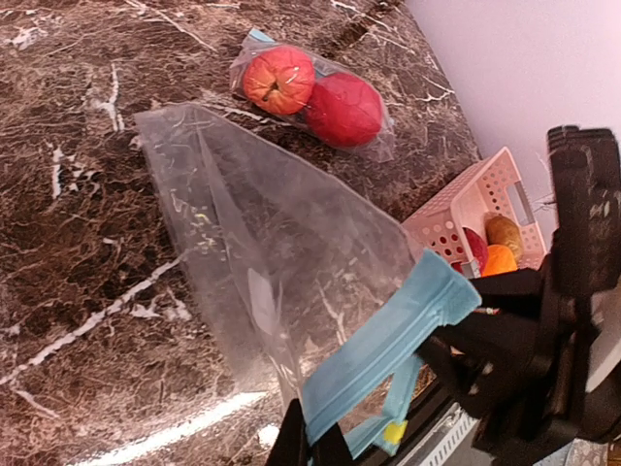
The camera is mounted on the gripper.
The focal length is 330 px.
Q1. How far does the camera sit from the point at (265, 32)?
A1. About 33.8 cm

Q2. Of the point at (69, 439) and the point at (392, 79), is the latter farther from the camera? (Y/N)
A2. Y

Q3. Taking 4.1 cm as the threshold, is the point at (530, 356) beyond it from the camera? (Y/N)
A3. Y

